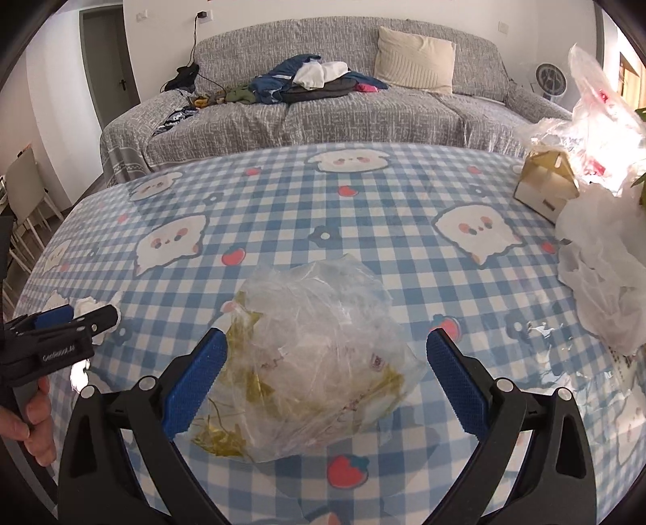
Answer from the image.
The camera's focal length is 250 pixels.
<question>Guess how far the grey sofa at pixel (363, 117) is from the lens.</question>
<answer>0.751 metres</answer>
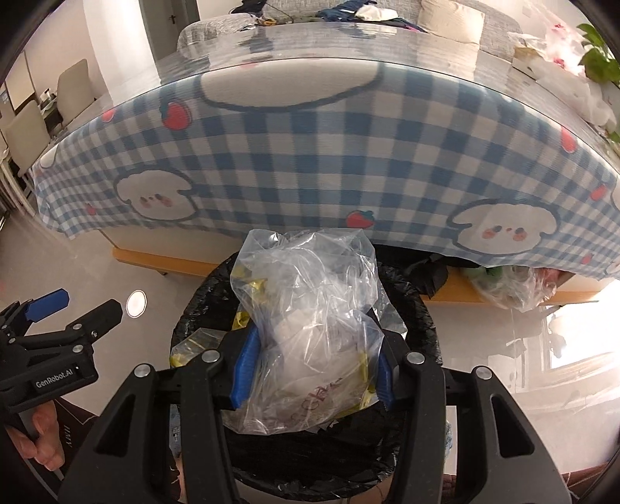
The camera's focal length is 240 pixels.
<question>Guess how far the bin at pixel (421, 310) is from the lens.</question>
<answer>0.224 metres</answer>
